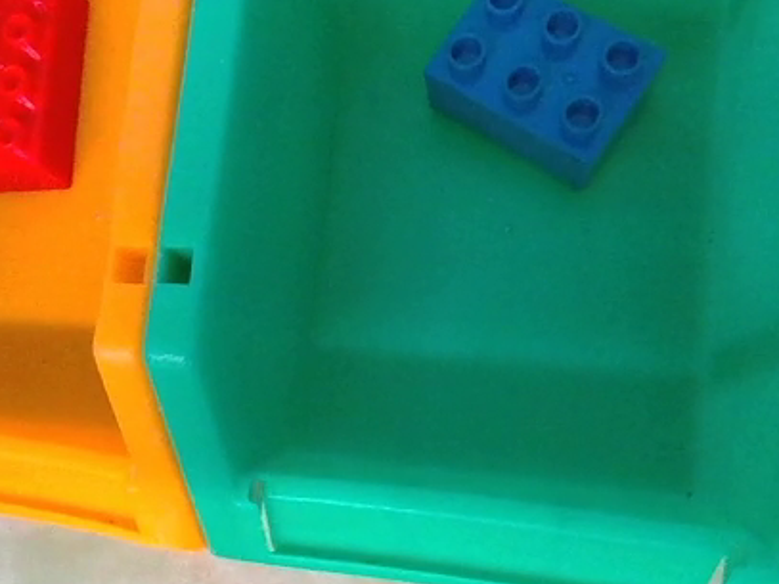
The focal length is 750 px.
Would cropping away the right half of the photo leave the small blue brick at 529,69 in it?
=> No
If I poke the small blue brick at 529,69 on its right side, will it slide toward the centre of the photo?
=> Yes
